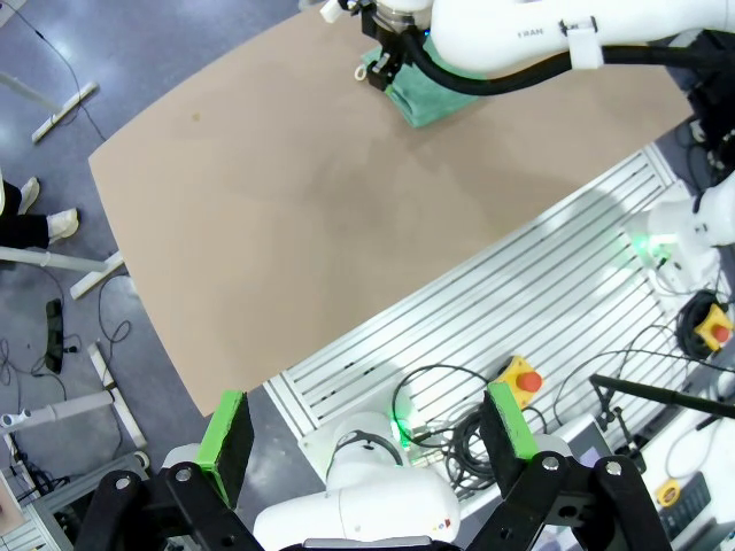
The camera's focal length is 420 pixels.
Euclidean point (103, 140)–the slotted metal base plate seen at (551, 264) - 201.5 cm
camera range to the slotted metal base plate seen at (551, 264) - 79.9 cm
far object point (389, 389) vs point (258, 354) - point (389, 389)
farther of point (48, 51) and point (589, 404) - point (48, 51)
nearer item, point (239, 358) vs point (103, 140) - point (239, 358)
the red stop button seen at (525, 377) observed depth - 71.1 cm
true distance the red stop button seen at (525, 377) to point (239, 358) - 51.0 cm
